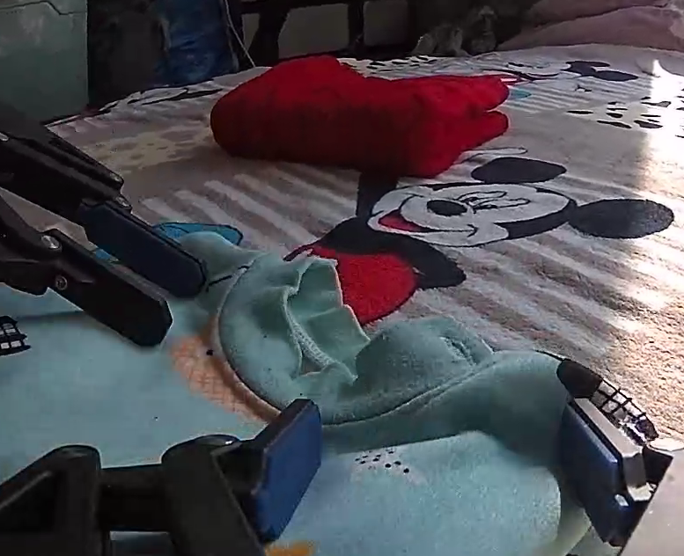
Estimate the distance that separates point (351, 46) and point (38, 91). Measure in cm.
121.8 cm
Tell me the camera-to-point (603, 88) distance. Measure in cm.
75.5 cm
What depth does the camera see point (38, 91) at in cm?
117.3 cm
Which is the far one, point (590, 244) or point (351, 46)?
point (351, 46)
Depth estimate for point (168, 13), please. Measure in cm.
124.9 cm
